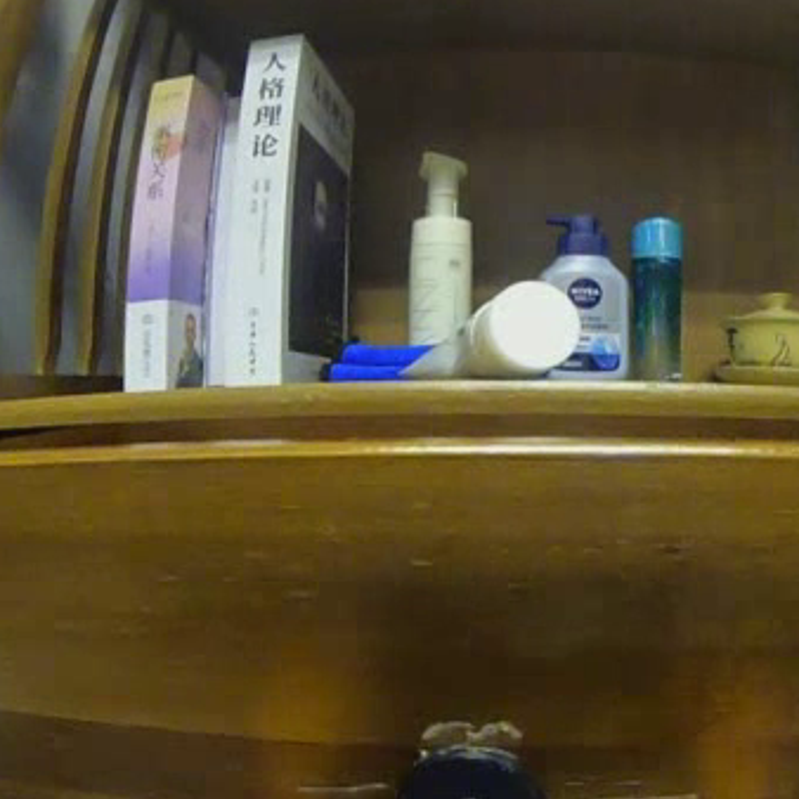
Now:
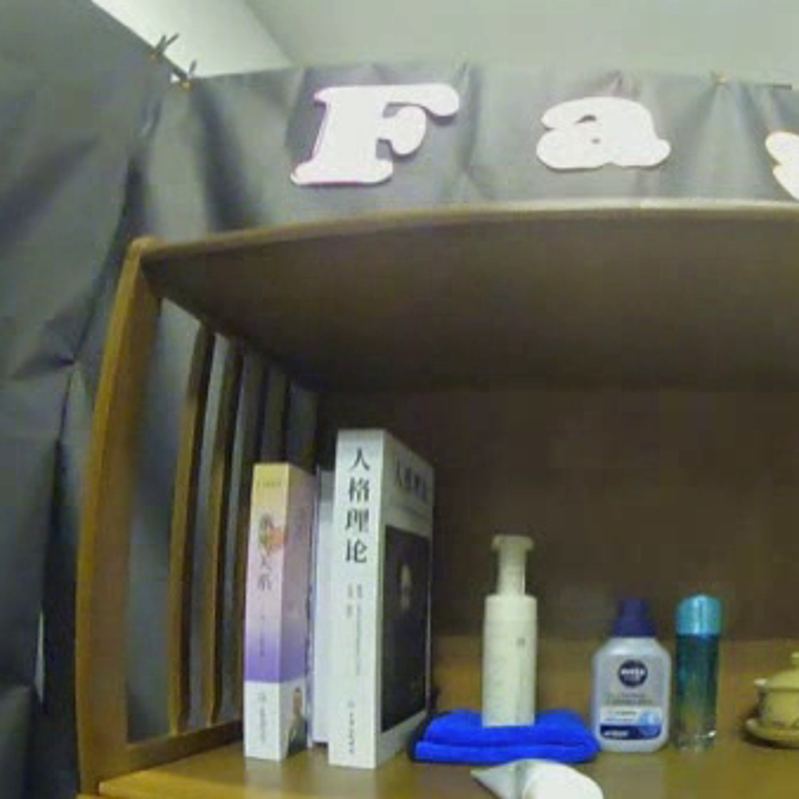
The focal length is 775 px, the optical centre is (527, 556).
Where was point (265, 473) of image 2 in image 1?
[165, 89]
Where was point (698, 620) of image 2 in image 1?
[658, 243]
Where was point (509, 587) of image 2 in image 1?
[440, 210]
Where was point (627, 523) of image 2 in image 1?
[567, 180]
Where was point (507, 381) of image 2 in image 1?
[432, 40]
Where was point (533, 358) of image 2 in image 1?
[463, 3]
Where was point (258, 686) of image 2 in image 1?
[143, 309]
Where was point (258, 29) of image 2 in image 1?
out of view
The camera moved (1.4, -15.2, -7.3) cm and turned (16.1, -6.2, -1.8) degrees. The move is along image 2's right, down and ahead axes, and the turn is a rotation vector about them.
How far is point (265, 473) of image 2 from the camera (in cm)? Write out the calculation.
In image 1: (165, 89)
Lens distortion: too large to triangulate
Depth by eye ≈ 52.4 cm
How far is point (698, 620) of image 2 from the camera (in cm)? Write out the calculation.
In image 1: (658, 243)
Lens distortion: too large to triangulate
Depth by eye ≈ 60.1 cm
